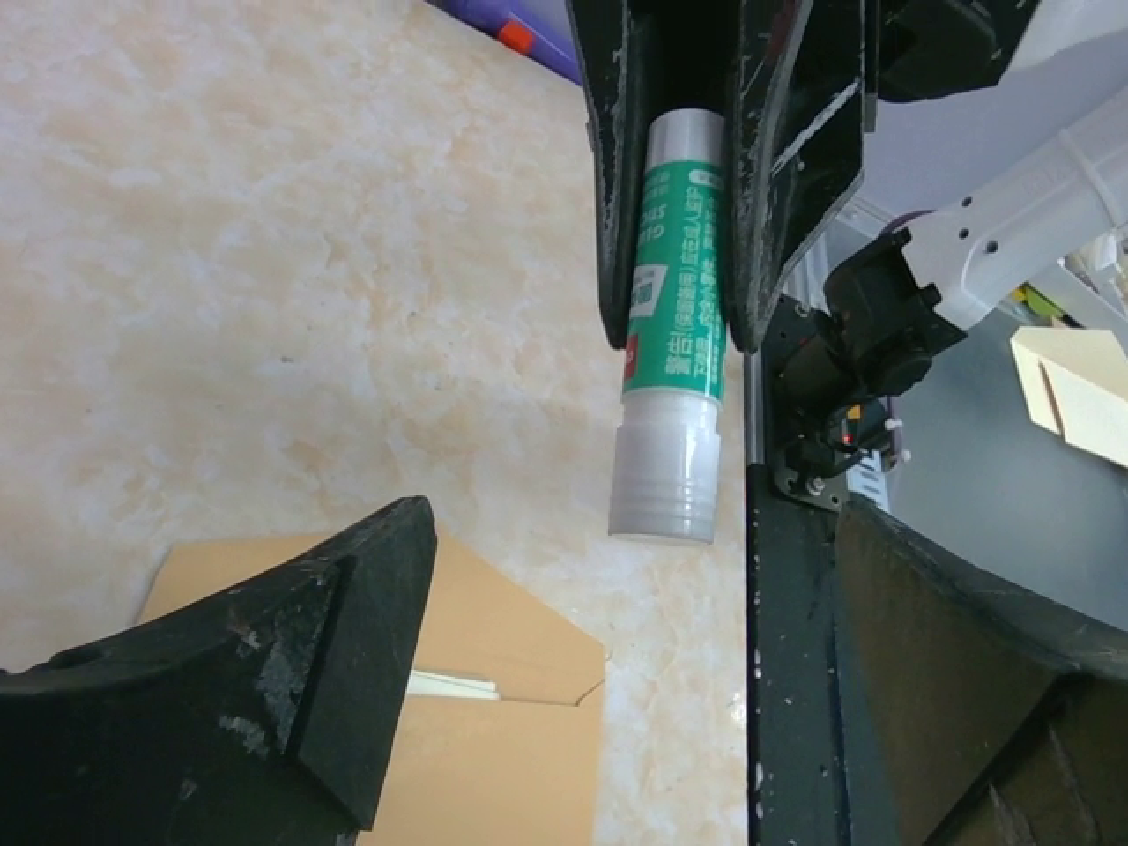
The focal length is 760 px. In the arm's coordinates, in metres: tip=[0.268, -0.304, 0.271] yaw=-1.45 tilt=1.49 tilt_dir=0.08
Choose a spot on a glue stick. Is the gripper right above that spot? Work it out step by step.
Glue stick: pixel (665, 474)
Going straight down, the gripper lands at: (629, 521)
Offset right in the picture ≈ -0.002 m
Offset up in the picture ≈ 0.000 m
Picture right, in the arm's axes = (cos(yaw), sin(yaw)) = (cos(-1.45), sin(-1.45)) = (0.121, -0.993)
Picture up, in the arm's axes = (-sin(yaw), cos(yaw)) = (0.993, 0.121)
Move = offset right × picture right + offset up × picture up = -0.002 × (0.121, -0.993) + 0.000 × (0.993, 0.121) = (0.000, 0.002) m
Target = tip + move = (0.268, -0.304) + (0.000, 0.002) = (0.268, -0.302) m
Distance to move = √(0.000² + 0.002²) = 0.002 m
Lined up (within 0.02 m)? 0.002 < 0.02, so yes
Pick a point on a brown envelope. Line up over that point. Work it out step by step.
Brown envelope: pixel (489, 783)
Going straight down, the gripper lands at: (629, 521)
Offset right in the picture ≈ 0.056 m, ignoring height (the point only appears left of the landing spot because of the viewpoint)
Offset up in the picture ≈ -0.006 m
Picture right, in the arm's axes = (cos(yaw), sin(yaw)) = (cos(-1.45), sin(-1.45)) = (0.121, -0.993)
Picture up, in the arm's axes = (-sin(yaw), cos(yaw)) = (0.993, 0.121)
Move = offset right × picture right + offset up × picture up = 0.056 × (0.121, -0.993) + (-0.006) × (0.993, 0.121) = (0.001, -0.056) m
Target = tip + move = (0.268, -0.304) + (0.001, -0.056) = (0.269, -0.360) m
Distance to move = √(0.001² + (-0.056)²) = 0.056 m
Lined up before moving (within 0.02 m)? 0.056 ≥ 0.02, so no
